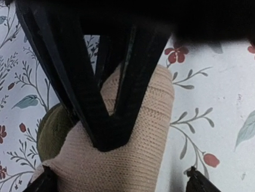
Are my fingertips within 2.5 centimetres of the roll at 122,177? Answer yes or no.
Yes.
